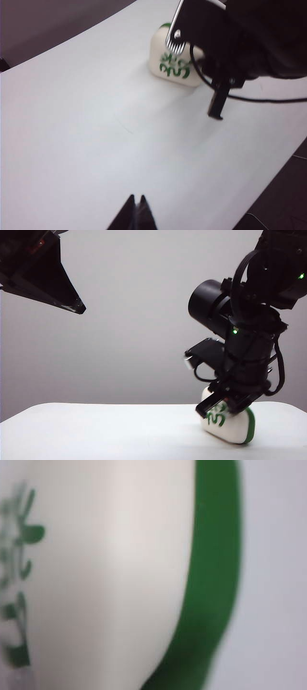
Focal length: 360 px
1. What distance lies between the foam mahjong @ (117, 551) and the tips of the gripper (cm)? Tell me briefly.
Distance from the claw tips to the foam mahjong @ (117, 551) is estimated at 4.1 cm.
